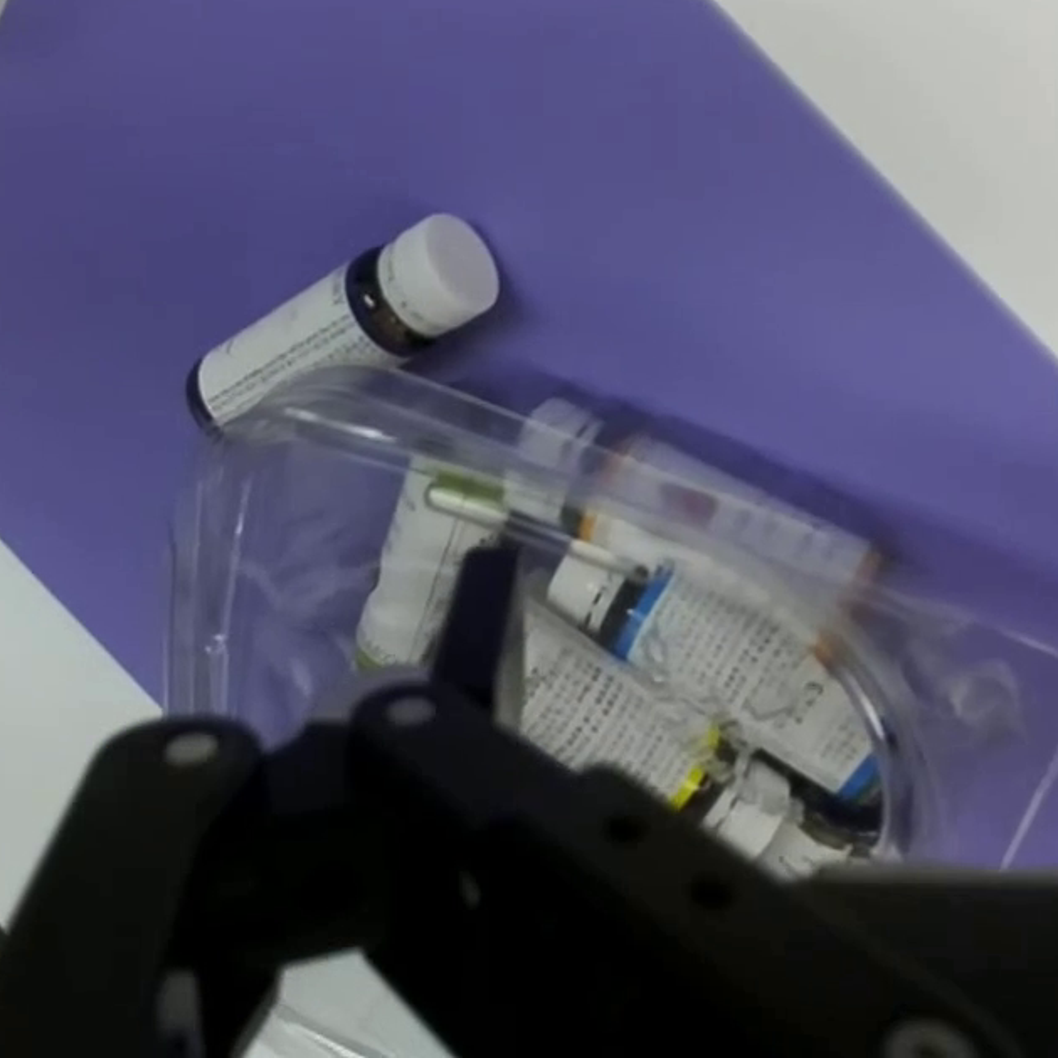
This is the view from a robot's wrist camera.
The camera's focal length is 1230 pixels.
I'm curious how wide the loose bottle is. Give it in centimetres.
2.0
